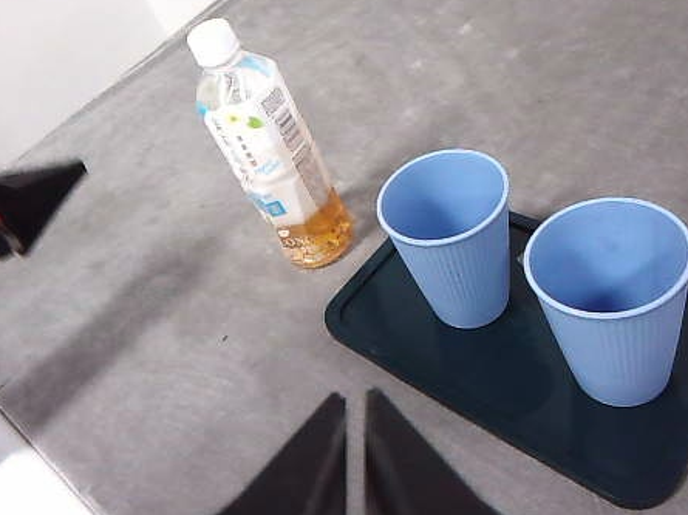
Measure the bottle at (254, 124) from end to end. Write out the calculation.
Actual size ≈ 21.1 cm
Edge pixels: (204, 21), (323, 264)
Size in pixels = sqrt((323 - 204)^2 + (264 - 21)^2) = 271 px
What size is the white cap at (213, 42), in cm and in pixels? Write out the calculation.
Actual size ≈ 3.1 cm
Edge pixels: (192, 53), (233, 32)
Size in pixels = sqrt((233 - 192)^2 + (53 - 32)^2) = 46 px
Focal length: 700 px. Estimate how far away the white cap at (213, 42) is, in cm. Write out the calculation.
Distance = focal length * actual size / size in pixels = 700 * 3.1 / 46 = 47.2 cm
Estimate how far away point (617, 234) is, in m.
0.40
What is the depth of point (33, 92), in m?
1.32
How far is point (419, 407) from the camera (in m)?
0.47
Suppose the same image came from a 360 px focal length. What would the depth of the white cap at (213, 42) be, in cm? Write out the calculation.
Distance = focal length * actual size / size in pixels = 360 * 3.1 / 46 = 24.3 cm
